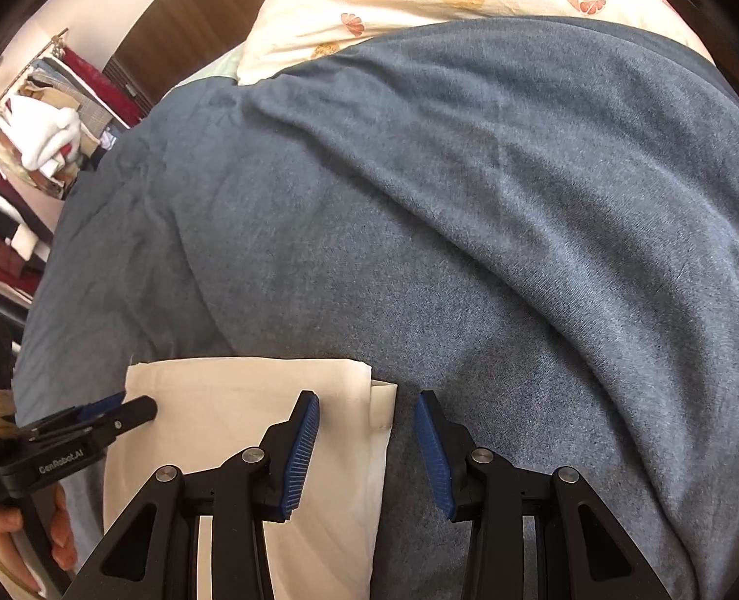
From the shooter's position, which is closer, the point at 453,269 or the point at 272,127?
the point at 453,269

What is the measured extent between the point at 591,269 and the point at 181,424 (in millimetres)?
232

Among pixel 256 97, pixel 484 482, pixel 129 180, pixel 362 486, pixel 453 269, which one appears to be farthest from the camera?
pixel 129 180

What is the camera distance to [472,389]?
106 mm

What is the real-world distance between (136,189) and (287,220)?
40.2 centimetres

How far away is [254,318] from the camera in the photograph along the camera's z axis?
16.0 cm

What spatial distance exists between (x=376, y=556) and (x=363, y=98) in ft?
0.991

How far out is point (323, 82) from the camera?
0.233 m

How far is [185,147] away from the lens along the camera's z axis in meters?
0.316

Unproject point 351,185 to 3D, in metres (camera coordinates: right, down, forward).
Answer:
(-0.011, -0.069, 0.173)

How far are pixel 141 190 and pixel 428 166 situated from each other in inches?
17.16

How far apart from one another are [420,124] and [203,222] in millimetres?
180

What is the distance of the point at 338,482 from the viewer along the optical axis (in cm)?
10.4

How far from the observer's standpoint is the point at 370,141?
0.603 feet

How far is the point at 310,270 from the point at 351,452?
9.4cm

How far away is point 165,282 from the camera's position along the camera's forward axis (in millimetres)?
200

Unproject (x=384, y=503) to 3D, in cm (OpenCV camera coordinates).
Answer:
(0.6, 8.0, 9.9)

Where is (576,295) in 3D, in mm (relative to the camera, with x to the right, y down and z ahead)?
(82, -3, 99)

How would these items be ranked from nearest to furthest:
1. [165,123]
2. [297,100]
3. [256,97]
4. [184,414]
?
[184,414] → [297,100] → [256,97] → [165,123]

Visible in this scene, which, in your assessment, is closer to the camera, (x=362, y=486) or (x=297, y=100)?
(x=362, y=486)

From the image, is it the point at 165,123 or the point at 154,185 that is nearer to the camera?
the point at 154,185

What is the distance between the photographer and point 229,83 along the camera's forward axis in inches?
13.31

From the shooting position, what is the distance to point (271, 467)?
0.070 metres
